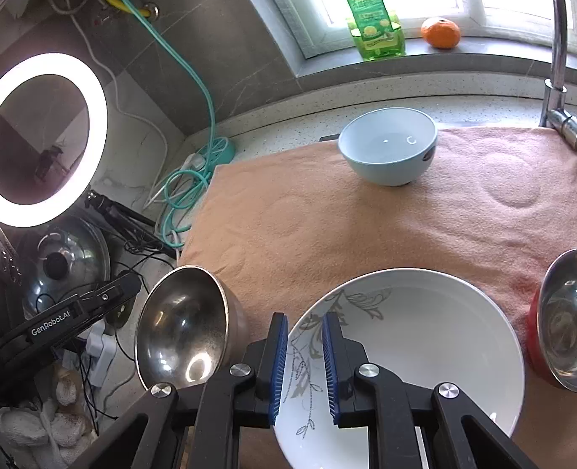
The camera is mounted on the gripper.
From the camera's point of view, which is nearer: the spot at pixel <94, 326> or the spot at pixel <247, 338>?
spot at pixel <247, 338>
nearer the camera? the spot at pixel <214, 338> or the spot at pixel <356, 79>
spot at pixel <214, 338>
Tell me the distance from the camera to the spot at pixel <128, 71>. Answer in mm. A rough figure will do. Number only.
456
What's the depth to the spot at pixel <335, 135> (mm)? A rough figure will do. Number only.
432
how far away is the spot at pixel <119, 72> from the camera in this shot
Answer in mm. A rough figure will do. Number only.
434
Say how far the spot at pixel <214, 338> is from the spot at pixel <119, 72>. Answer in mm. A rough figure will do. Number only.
629
